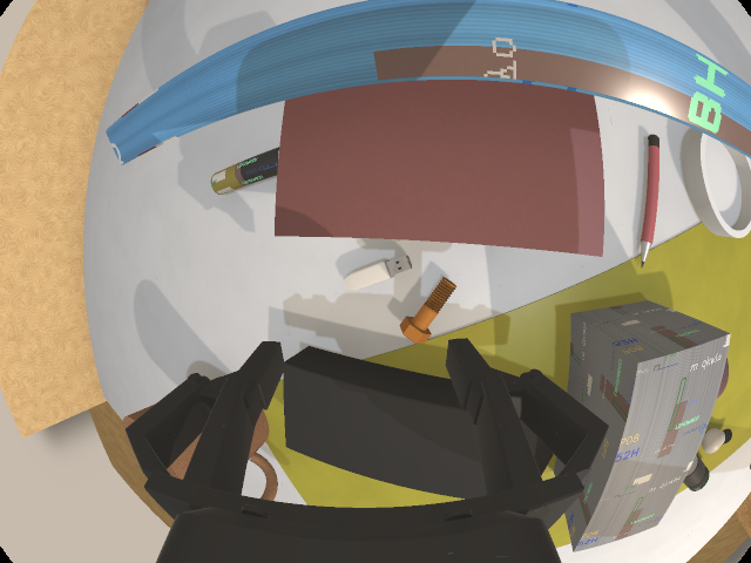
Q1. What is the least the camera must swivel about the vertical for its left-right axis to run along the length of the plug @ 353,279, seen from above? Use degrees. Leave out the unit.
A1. 21

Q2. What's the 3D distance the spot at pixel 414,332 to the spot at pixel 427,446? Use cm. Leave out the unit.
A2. 7

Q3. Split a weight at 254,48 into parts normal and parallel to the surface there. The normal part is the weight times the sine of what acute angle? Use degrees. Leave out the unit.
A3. 52

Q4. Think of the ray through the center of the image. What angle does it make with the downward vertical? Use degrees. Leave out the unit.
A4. 19

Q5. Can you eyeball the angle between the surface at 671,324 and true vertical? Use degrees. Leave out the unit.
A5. 0

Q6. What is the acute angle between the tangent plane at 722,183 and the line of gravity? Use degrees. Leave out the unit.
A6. 90

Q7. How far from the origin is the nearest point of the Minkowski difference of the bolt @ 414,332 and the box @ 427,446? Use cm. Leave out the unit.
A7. 2

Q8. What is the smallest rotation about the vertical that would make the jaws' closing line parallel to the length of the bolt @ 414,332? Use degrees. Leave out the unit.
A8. 56

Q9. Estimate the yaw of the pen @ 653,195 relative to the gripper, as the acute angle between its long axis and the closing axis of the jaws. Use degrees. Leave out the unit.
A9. 77

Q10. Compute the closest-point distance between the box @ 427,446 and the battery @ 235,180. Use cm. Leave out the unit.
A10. 12

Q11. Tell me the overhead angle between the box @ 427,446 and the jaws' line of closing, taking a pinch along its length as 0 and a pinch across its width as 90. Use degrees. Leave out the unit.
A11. 8

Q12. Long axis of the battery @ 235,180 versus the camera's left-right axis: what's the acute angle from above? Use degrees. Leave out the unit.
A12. 7

